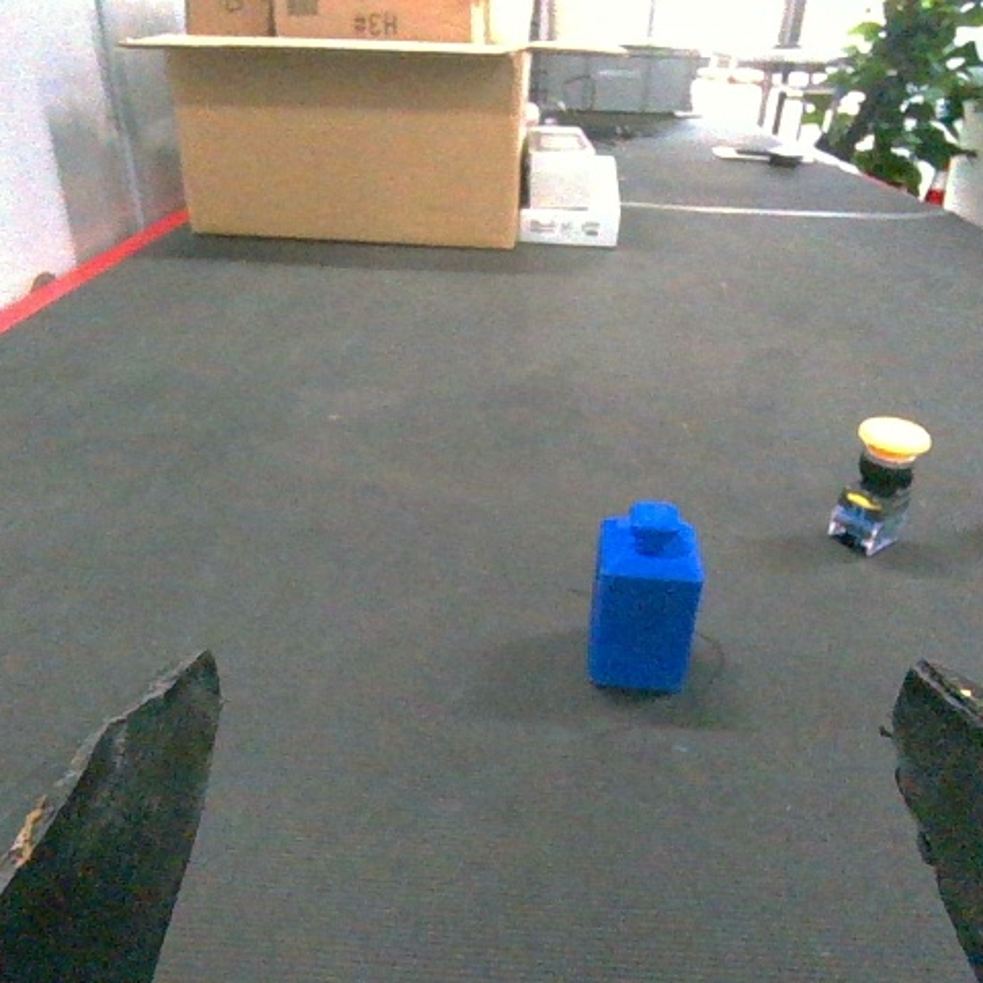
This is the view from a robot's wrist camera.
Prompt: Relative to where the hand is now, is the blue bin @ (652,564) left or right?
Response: Right.

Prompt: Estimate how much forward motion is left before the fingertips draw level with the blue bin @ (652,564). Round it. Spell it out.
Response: Twenty-four centimetres.

